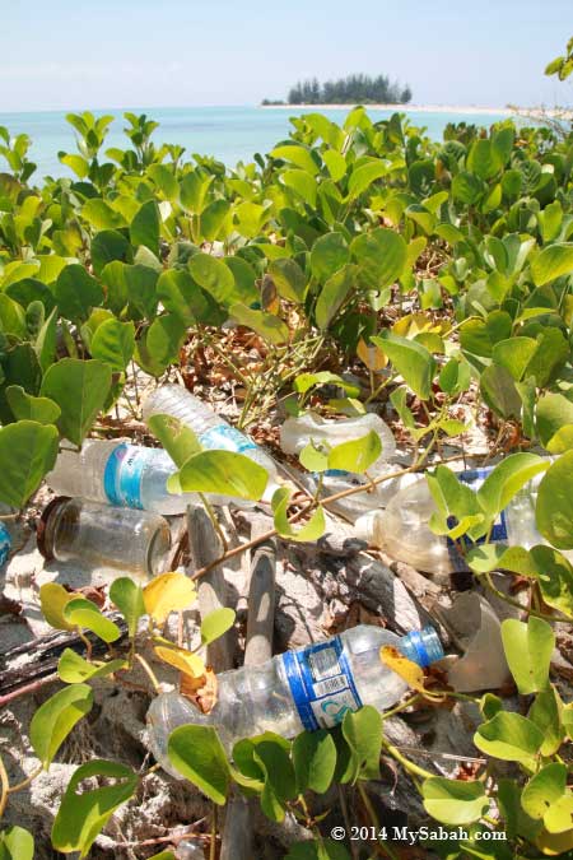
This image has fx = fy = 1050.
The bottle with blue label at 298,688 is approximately six centimetres in width.
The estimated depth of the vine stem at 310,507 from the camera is seventy-five centimetres.
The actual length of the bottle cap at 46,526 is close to five centimetres.
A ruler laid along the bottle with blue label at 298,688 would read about twenty-one centimetres.
